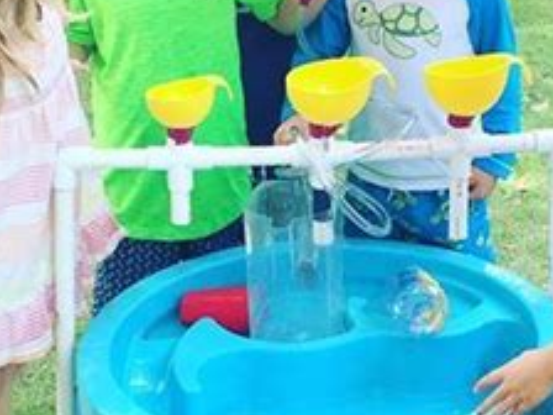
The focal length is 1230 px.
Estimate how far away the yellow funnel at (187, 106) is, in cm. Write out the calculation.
Endpoints: (216, 76), (169, 138)
True size ~ 10.9 cm
Size in pixels = sqrt((216 - 169)**2 + (138 - 76)**2) = 78 px
Distance = focal length * true size / size in pixels = 1230 * 10.9 / 78 = 171.9 cm
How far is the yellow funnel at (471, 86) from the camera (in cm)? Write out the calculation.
Endpoints: (423, 78), (520, 63)
True size ~ 13.6 cm
Size in pixels = sqrt((520 - 423)**2 + (78 - 63)**2) = 98 px
Distance = focal length * true size / size in pixels = 1230 * 13.6 / 98 = 170.7 cm
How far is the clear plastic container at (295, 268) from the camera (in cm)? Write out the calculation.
Endpoints: (288, 172), (300, 343)
True size ~ 28.3 cm
Size in pixels = sqrt((300 - 288)**2 + (343 - 172)**2) = 171 px
Distance = focal length * true size / size in pixels = 1230 * 28.3 / 171 = 203.6 cm
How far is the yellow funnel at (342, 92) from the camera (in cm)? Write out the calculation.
Endpoints: (287, 74), (386, 74)
True size ~ 13.5 cm
Size in pixels = 386 - 287 = 99 px
Distance = focal length * true size / size in pixels = 1230 * 13.5 / 99 = 167.7 cm
